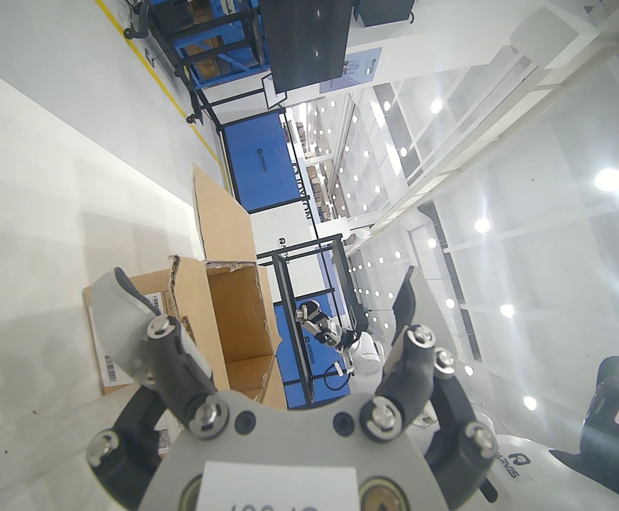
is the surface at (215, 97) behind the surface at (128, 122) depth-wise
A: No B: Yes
B
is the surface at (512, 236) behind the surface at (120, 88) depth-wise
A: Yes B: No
A
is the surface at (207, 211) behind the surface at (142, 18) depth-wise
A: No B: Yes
A
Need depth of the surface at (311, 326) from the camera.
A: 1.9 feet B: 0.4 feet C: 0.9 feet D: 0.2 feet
A
